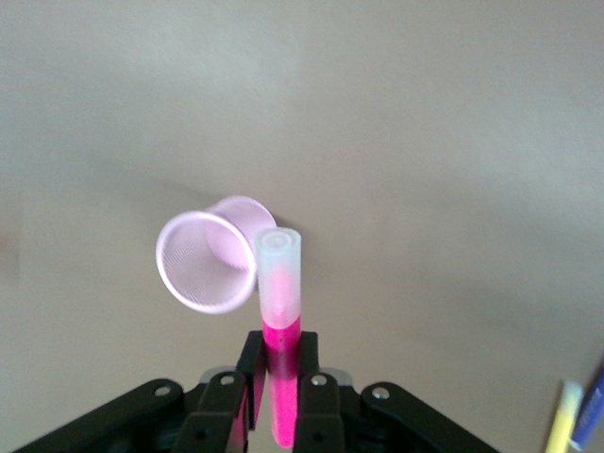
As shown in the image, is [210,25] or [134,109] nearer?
[210,25]

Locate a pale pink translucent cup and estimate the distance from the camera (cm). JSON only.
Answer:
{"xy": [209, 260], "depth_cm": 39.1}

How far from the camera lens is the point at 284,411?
17.3cm

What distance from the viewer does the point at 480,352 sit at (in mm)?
400

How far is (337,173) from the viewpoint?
1.218 ft

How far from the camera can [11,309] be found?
0.487 meters

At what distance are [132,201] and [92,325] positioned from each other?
18.5cm

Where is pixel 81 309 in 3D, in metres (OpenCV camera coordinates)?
(-0.289, 0.102, 0.469)

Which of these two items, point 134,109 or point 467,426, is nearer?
point 134,109

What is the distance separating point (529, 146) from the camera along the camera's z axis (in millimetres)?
336

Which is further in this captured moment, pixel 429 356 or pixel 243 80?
pixel 429 356

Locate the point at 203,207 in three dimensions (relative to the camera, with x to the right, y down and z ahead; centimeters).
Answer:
(-11.2, -2.6, 40.5)

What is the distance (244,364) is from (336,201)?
0.265 meters

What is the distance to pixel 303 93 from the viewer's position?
0.356m

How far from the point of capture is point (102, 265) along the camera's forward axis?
1.465ft

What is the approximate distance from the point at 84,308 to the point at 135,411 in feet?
1.440

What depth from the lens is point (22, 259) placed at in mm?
463

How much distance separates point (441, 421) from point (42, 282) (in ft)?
1.727
